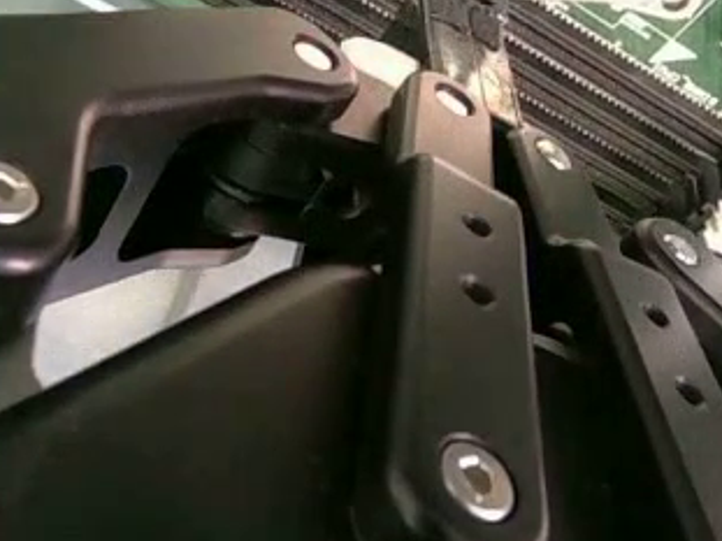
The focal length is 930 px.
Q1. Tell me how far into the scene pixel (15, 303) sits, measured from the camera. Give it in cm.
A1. 7.4cm.

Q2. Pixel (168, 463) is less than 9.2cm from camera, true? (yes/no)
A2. Yes.

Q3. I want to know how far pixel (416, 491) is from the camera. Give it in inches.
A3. 2.6in.

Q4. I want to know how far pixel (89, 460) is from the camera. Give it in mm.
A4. 64mm.

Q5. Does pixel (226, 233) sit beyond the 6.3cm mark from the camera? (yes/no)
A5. Yes.

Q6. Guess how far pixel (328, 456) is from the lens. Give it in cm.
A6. 7.5cm.

